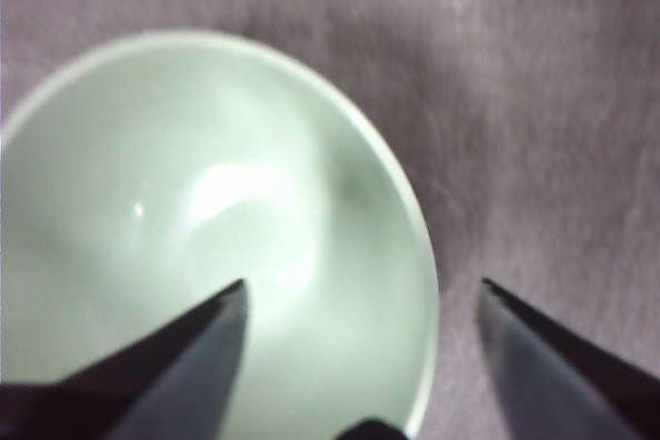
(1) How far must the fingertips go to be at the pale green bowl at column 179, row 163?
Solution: About 9.0 cm
